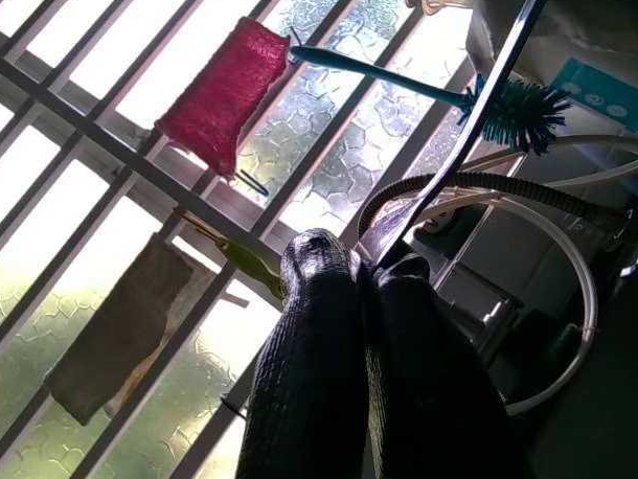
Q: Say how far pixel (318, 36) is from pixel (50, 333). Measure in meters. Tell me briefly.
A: The direct distance between pixel (318, 36) and pixel (50, 333) works out to 0.579 m.
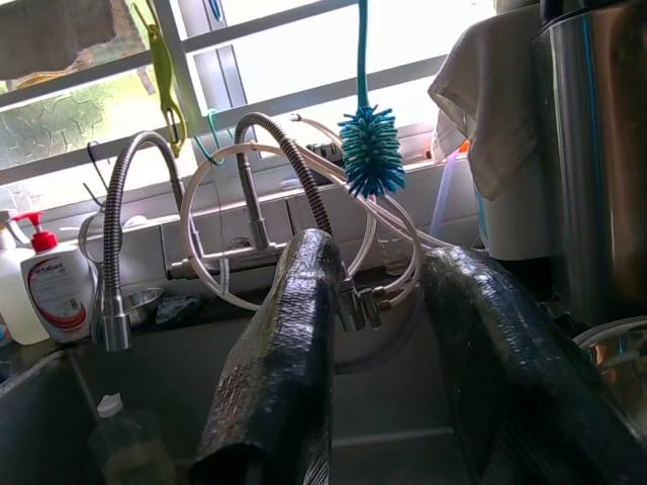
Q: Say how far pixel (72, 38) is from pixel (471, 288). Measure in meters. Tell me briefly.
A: The direct distance between pixel (72, 38) and pixel (471, 288) works out to 0.664 m.
